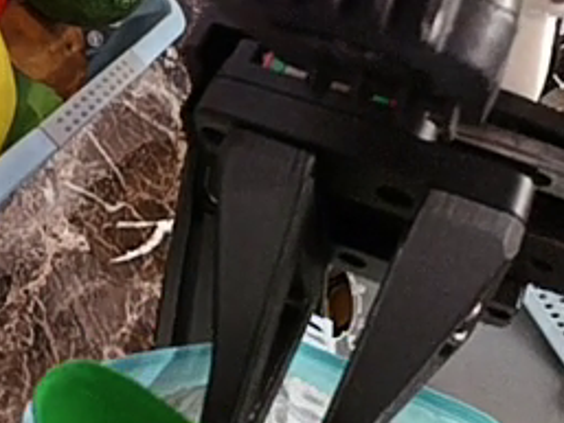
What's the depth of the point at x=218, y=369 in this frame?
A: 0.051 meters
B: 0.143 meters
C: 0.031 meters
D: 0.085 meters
B
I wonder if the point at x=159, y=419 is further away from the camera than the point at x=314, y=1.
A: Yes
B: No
A
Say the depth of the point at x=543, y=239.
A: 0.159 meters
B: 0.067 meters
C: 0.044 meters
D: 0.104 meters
A
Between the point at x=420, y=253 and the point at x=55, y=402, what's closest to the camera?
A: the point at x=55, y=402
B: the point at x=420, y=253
A
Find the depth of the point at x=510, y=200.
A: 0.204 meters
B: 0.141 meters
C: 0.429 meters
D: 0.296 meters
B
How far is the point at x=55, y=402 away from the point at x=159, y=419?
0.017 meters.
